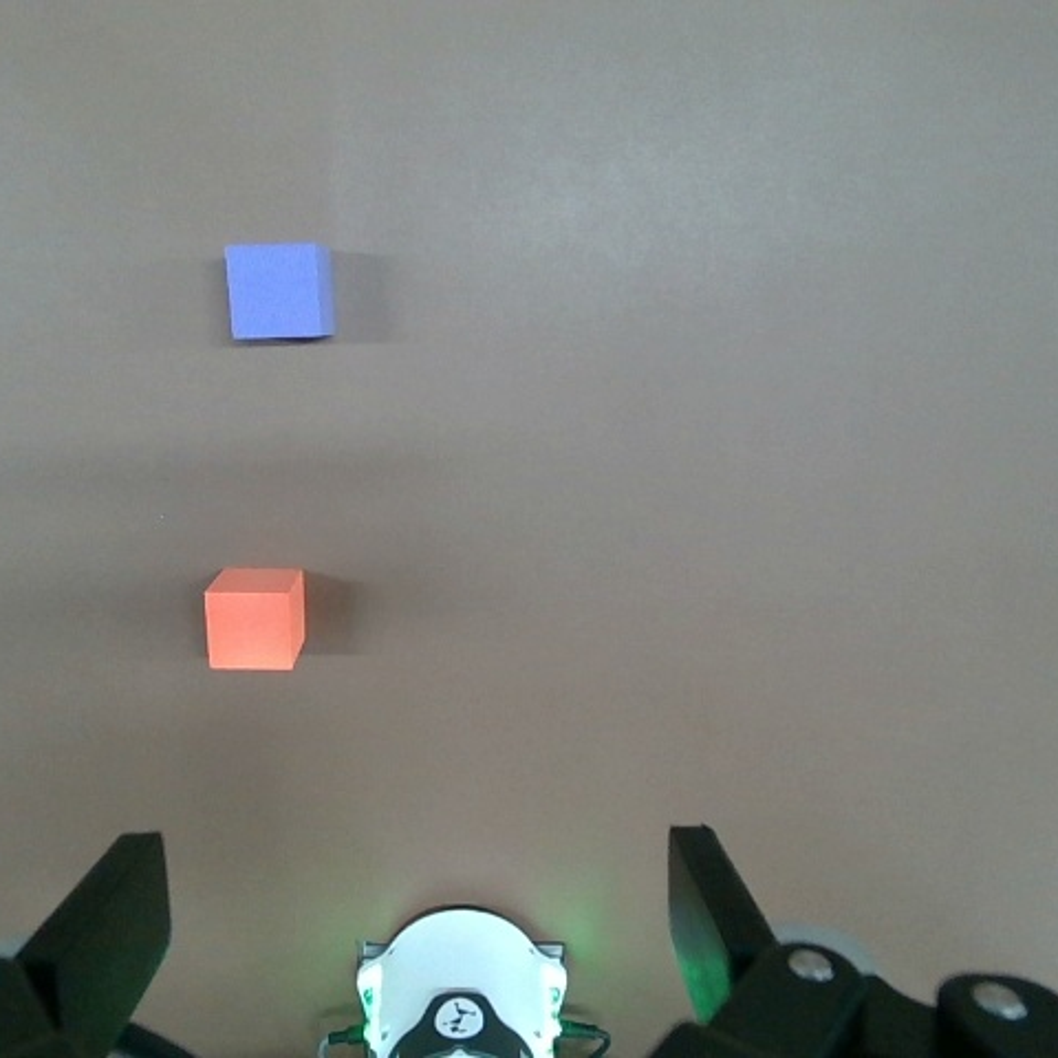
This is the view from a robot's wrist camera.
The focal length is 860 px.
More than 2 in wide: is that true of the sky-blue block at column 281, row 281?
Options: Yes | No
Yes
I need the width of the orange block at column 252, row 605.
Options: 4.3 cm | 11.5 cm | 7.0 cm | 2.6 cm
7.0 cm
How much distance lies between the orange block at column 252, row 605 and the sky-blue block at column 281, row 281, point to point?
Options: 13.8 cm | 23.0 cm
23.0 cm
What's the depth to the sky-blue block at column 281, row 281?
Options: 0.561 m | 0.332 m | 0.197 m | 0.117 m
0.561 m
